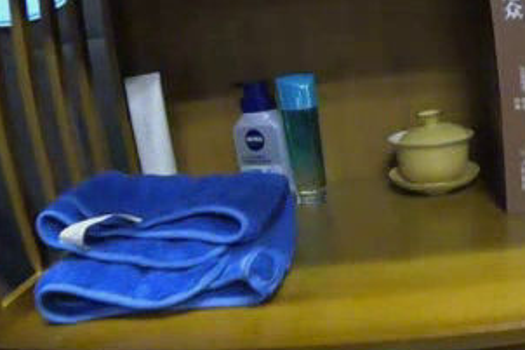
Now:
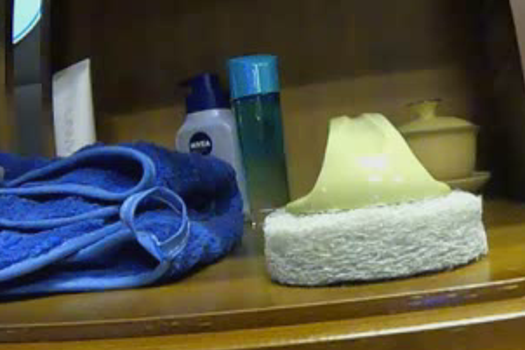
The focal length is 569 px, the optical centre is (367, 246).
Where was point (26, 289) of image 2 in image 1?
[176, 309]
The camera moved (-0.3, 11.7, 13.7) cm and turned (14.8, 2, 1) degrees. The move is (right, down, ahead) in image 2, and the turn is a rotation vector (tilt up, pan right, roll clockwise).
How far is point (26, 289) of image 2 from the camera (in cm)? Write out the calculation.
Match in image 1: (176, 309)
Lens distortion: too large to triangulate
Estimated depth ~ 18.9 cm
